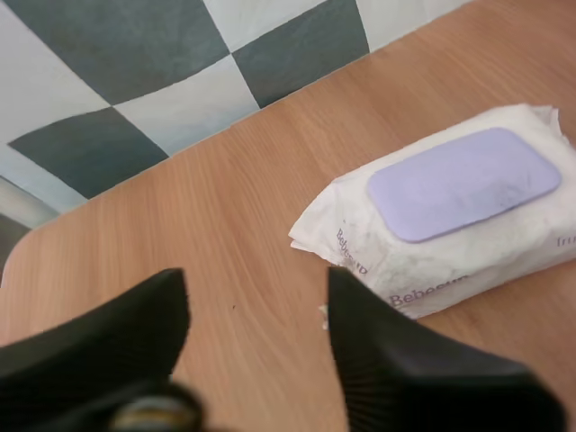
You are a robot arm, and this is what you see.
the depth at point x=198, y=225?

0.381 m

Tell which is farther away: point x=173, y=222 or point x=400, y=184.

point x=173, y=222

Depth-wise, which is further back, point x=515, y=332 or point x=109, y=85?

point x=109, y=85

